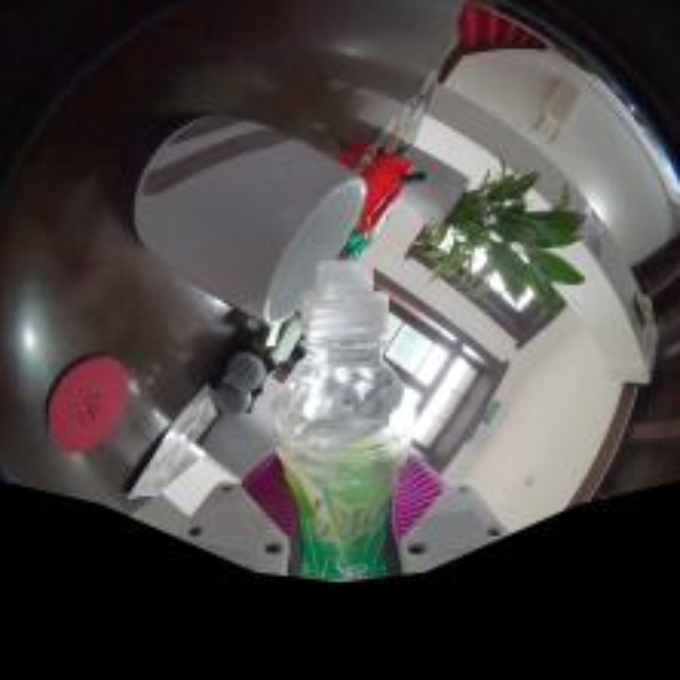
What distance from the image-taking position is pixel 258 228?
83mm

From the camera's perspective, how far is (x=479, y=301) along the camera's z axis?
313.5cm

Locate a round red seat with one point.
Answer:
(90,399)

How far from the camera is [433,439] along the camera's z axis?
3603 millimetres

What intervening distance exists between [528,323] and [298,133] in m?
3.864

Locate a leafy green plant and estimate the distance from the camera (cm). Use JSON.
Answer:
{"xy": [503, 234], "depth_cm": 43.7}

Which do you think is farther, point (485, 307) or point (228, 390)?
point (485, 307)

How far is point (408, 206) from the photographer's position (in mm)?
522

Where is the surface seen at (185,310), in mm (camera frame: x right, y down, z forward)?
(-126, -24, 192)

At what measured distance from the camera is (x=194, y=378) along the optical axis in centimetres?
28.1

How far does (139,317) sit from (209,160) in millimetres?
114

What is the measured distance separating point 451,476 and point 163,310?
399.3cm

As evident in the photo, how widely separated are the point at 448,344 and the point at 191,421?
11.724 ft

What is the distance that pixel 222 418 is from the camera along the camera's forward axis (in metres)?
0.471

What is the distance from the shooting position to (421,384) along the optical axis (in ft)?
11.862

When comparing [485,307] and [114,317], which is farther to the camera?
[485,307]

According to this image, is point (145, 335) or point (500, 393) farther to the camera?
point (500, 393)

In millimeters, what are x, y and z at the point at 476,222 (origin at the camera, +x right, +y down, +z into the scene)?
(304, -263, 499)

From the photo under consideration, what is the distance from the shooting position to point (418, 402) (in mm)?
3635
